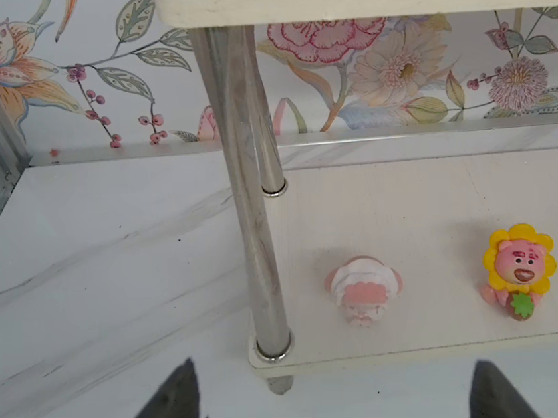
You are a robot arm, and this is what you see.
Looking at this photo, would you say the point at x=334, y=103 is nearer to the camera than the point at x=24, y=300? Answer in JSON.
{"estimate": false}

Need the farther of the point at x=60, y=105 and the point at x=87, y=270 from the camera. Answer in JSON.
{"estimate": "point at x=60, y=105"}

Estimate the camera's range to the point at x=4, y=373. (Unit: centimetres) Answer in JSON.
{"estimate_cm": 46.2}

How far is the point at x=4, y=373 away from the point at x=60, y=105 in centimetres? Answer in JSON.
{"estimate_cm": 31.5}

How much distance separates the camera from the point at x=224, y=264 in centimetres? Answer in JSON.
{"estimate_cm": 50.8}

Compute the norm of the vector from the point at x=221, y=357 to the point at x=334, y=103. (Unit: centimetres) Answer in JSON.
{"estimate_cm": 34.9}

